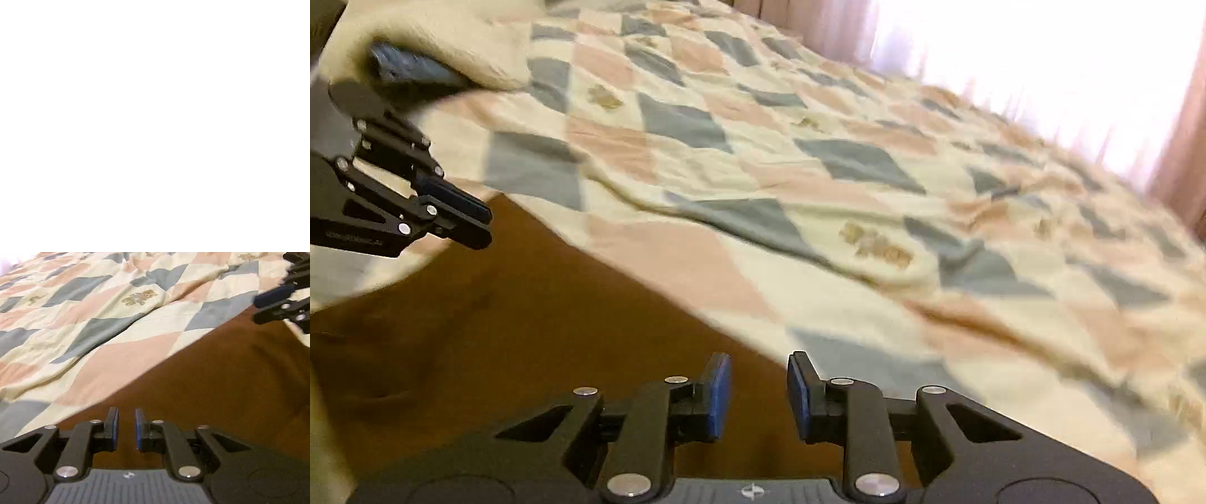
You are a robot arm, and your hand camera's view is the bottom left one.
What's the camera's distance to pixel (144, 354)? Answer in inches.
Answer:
approximately 12.3 inches
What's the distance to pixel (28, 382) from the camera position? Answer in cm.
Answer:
approximately 29.3 centimetres
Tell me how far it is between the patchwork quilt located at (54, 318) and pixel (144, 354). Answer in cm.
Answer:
approximately 27.9 centimetres
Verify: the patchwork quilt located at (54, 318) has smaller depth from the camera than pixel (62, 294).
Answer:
yes
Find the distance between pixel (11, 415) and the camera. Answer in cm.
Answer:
approximately 25.3 centimetres
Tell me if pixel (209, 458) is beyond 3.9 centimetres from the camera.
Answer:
yes
